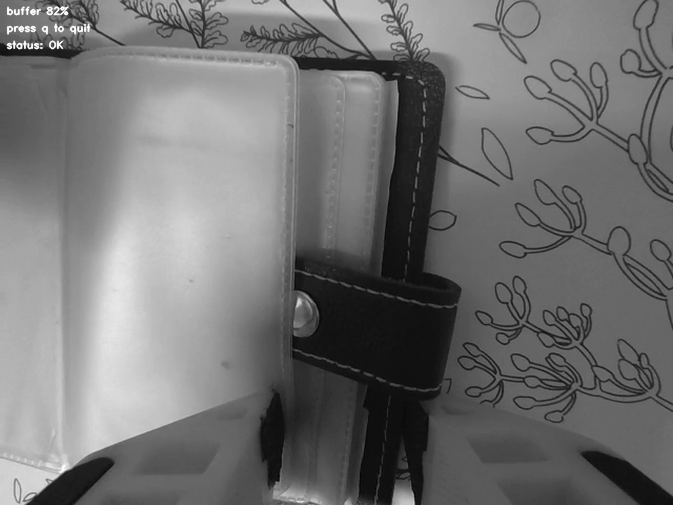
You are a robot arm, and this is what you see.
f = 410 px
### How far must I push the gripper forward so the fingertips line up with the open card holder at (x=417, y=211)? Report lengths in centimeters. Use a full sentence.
The forward offset of the open card holder at (x=417, y=211) from the gripper's fingertips along the gripper's pointing direction is 0.8 cm.

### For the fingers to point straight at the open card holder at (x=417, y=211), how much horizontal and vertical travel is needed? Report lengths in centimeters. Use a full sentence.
The planar move that aligns the end effector with the open card holder at (x=417, y=211) is 1.4 cm to the right and 4.4 cm up.

